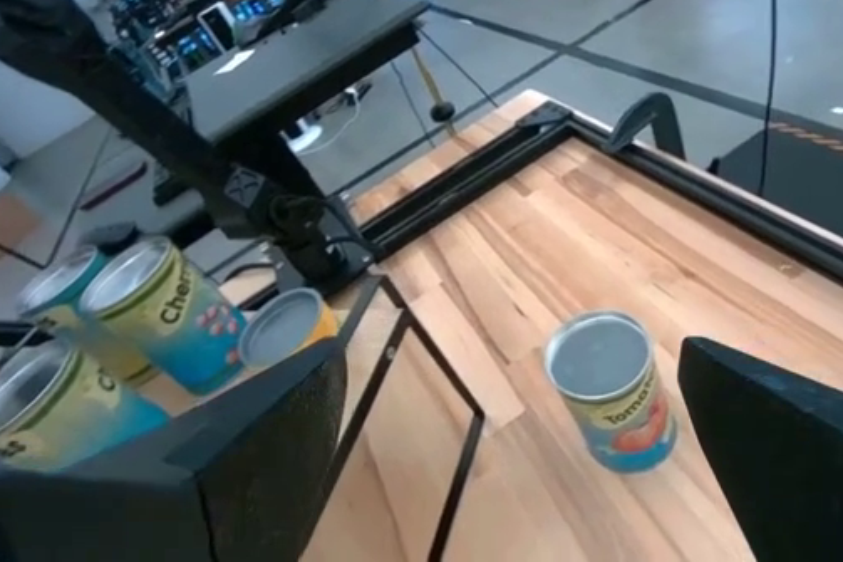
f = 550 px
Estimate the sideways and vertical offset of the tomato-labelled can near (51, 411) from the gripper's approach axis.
left: 23.9 centimeters; down: 12.3 centimeters

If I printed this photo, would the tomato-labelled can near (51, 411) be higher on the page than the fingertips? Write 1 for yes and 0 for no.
0

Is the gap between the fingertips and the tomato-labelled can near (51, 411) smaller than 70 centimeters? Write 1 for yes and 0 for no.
1

